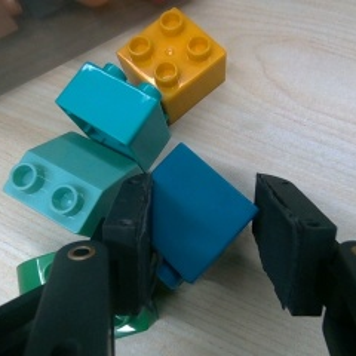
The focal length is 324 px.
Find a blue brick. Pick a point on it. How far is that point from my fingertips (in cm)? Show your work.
Where the fingertips would meet: pixel (203, 196), depth ≈ 11.2 cm
Blue brick: pixel (197, 212), depth ≈ 9.0 cm
Forward = object depth - fingertip depth = 9.0 - 11.2 = -2.2 cm
Right of the fingertips ≈ -0.3 cm
Down from the fingertips ≈ 0.3 cm
Distance = √(forward² + right² + down²) = √((-2.2)² + (-0.3)² + 0.3²) = 2.2 cm
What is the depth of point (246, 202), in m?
0.089
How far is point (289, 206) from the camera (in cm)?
7.7
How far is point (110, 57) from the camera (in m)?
0.151
